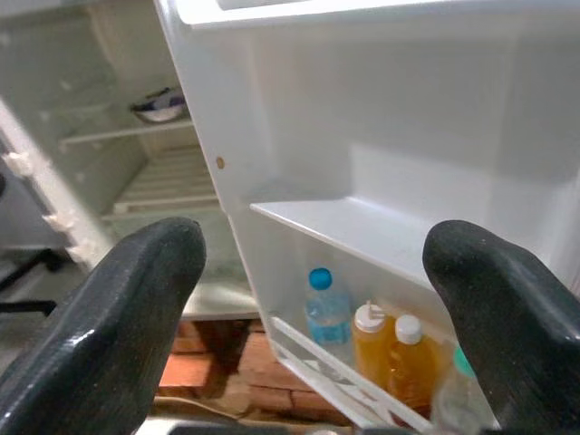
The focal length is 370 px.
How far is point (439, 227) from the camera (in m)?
0.097
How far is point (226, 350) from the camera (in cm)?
101.4
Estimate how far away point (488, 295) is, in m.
0.075
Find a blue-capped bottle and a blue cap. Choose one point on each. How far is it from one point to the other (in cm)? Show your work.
Blue-capped bottle: pixel (329, 316), depth ≈ 51.5 cm
Blue cap: pixel (321, 278), depth ≈ 49.0 cm
Gap in the image plane ≈ 5.9 cm
Depth gap = 51.5 - 49.0 = 2.5 cm
Distance = √(gap in the image plane² + depth gap²) = √(5.9² + 2.5²) = 6.4 cm
